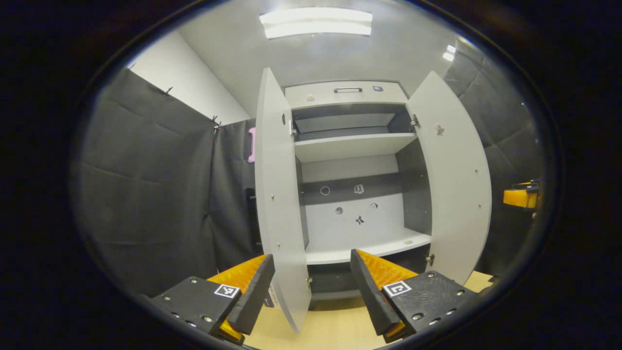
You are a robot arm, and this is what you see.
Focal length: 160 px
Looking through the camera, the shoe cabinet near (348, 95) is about fifteen centimetres away.
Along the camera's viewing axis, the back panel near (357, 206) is twenty-two centimetres out.
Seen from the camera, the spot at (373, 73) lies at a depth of forty-two centimetres.
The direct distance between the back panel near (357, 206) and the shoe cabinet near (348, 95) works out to eighteen centimetres.
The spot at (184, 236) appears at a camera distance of eighteen centimetres.
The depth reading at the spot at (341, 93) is fifteen centimetres.
